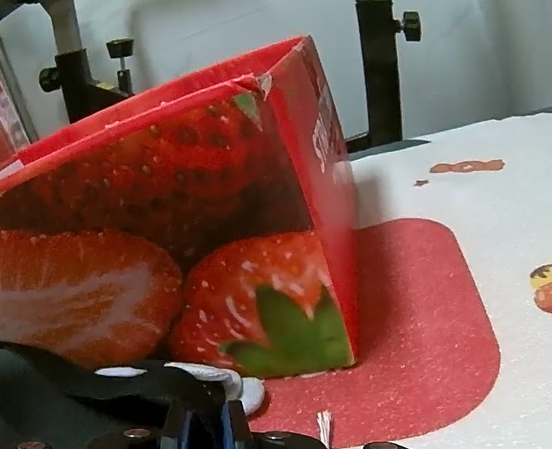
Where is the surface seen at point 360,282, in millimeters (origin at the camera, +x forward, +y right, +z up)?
(278, 49, -33)

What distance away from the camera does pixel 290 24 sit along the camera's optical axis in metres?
1.083

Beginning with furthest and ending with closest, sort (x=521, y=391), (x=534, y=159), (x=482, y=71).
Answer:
(x=482, y=71)
(x=534, y=159)
(x=521, y=391)

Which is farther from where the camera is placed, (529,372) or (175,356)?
(175,356)

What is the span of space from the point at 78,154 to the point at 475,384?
0.186 m

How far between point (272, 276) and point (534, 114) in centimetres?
40.6

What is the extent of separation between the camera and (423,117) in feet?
3.681

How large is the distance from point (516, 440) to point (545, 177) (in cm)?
23.3

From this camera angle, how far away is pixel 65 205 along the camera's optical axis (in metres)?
0.197

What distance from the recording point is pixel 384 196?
0.377m

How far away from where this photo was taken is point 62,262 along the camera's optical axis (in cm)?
21.1

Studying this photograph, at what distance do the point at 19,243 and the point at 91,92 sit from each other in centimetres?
81.0

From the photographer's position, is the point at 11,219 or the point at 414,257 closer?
the point at 11,219

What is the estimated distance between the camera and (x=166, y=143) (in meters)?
0.178

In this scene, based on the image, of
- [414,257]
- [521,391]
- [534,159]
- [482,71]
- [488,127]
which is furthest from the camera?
[482,71]

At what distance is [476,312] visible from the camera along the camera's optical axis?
21.9 centimetres

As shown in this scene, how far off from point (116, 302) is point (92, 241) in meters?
0.033

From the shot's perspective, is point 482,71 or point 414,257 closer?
point 414,257

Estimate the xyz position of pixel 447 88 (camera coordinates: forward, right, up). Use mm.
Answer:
(1082, 412, 330)

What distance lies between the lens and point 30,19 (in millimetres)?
1149

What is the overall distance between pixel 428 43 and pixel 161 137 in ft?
3.414

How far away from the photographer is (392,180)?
399 millimetres

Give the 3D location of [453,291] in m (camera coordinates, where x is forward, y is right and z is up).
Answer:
(0.240, 0.093, -0.032)
